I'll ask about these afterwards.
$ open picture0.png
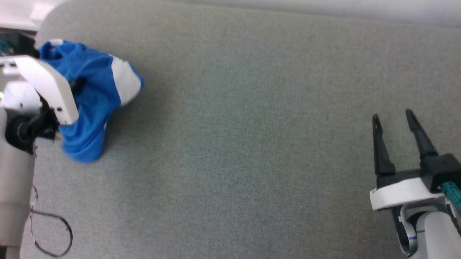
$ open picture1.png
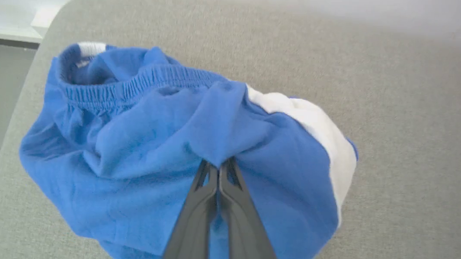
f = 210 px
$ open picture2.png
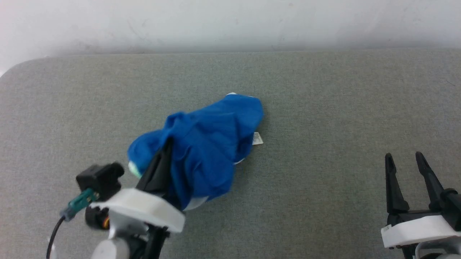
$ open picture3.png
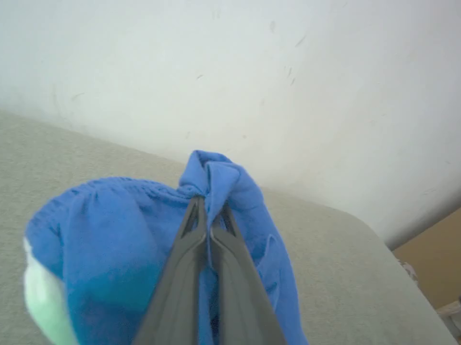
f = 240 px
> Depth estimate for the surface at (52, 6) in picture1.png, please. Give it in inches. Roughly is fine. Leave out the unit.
19
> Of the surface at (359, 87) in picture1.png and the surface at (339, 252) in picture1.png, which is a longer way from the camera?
surface at (359, 87) in picture1.png
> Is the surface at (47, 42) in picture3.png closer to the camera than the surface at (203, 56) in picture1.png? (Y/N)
N
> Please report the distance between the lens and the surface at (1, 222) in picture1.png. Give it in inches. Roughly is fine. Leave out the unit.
8
